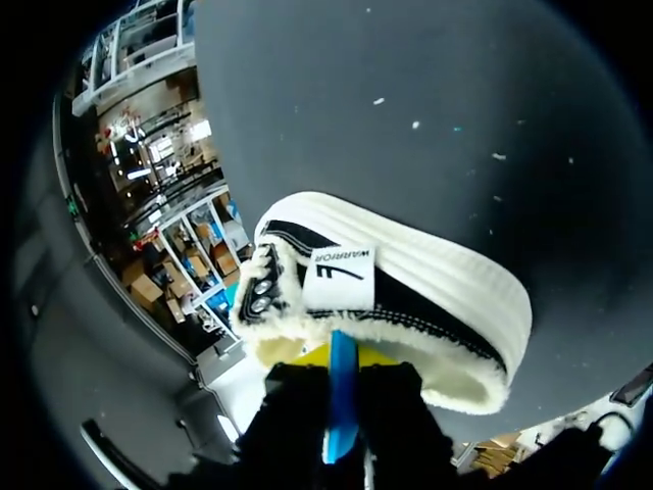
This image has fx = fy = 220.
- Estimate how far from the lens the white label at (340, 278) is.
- About 10.6 centimetres.
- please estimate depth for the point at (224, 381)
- About 336.5 centimetres.
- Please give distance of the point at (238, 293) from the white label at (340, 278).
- About 7.1 centimetres.
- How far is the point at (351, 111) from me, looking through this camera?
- About 10.0 centimetres.
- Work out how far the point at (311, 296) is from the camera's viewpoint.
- About 10.5 centimetres.
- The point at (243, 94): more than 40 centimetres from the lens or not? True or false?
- False.
